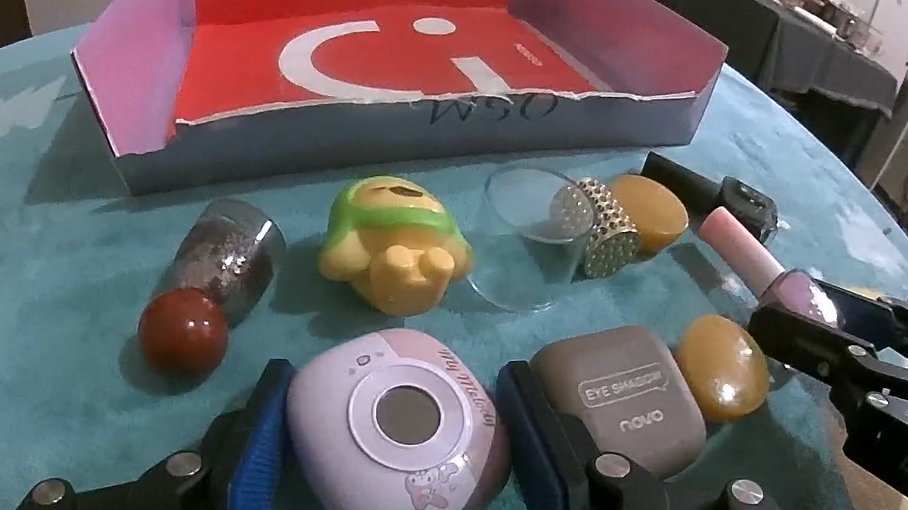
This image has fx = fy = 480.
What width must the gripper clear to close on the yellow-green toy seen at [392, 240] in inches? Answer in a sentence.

The width of the yellow-green toy seen at [392, 240] is 1.7 in.

